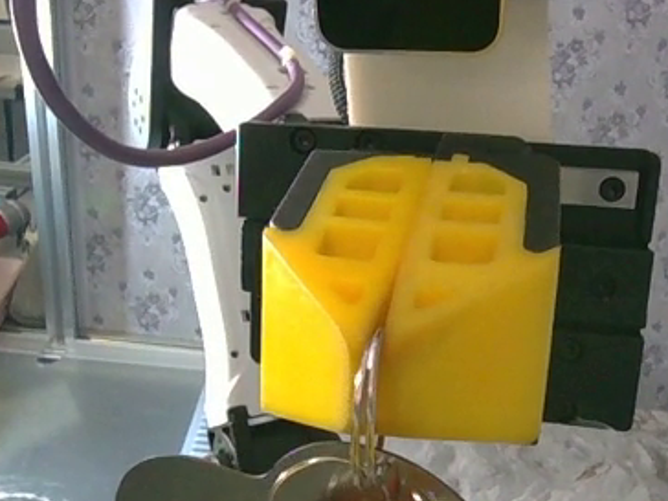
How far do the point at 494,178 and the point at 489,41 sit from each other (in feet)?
0.12

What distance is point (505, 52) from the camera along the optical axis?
0.551 feet

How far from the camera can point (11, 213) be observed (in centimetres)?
102.1

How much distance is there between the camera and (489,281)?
10.9 centimetres

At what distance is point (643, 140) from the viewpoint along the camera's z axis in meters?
0.72

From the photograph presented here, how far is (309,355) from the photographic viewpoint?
110 mm

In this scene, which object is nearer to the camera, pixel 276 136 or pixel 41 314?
pixel 276 136

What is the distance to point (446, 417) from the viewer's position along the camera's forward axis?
0.11 m

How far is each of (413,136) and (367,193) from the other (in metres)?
0.04

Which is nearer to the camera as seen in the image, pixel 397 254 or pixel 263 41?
pixel 397 254

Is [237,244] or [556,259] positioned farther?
[237,244]

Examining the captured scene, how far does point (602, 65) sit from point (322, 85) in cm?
40.3

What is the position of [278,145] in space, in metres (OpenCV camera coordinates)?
(-0.013, -0.025, 0.176)

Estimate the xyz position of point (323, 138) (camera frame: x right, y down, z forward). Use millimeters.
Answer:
(-2, -27, 174)

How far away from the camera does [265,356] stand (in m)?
0.12

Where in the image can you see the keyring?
(367, 450)

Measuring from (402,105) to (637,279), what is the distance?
72 mm

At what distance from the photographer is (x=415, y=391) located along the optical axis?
10.2 centimetres
